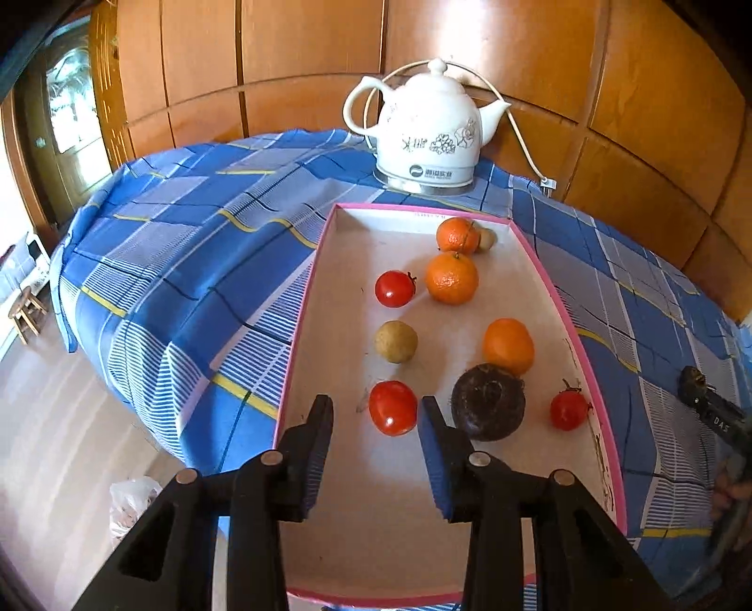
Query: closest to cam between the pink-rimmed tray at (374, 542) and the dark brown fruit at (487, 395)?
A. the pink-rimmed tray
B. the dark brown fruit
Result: A. the pink-rimmed tray
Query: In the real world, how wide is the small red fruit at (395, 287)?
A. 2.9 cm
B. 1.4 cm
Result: A. 2.9 cm
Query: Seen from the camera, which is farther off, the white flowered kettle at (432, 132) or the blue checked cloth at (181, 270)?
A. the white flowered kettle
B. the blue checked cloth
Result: A. the white flowered kettle
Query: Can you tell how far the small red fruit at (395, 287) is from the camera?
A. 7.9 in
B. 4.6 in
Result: A. 7.9 in
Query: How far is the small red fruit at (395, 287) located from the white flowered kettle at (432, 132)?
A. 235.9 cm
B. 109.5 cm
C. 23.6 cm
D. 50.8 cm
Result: C. 23.6 cm
